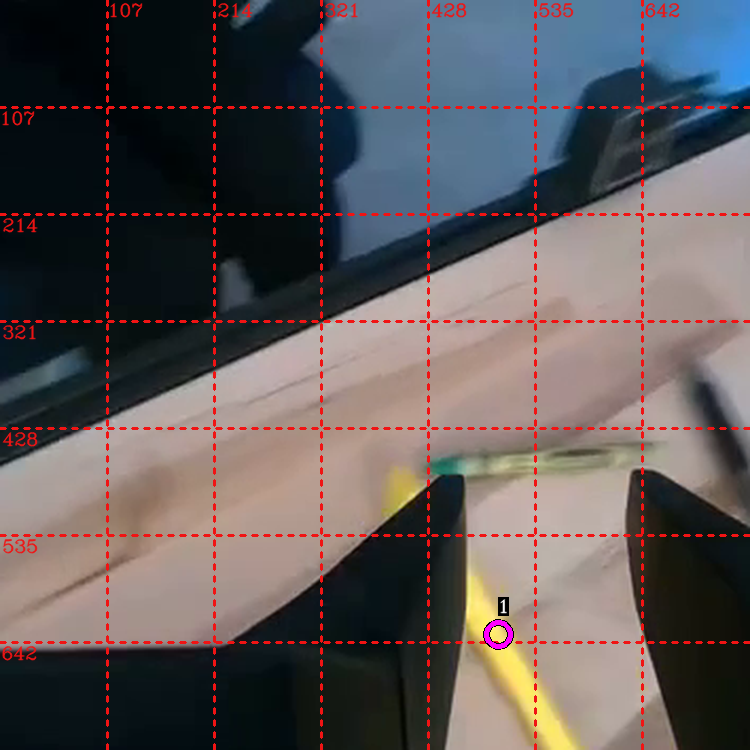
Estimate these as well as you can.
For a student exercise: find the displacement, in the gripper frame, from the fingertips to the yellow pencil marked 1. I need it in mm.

4 to the left, 98 down, 82 forward

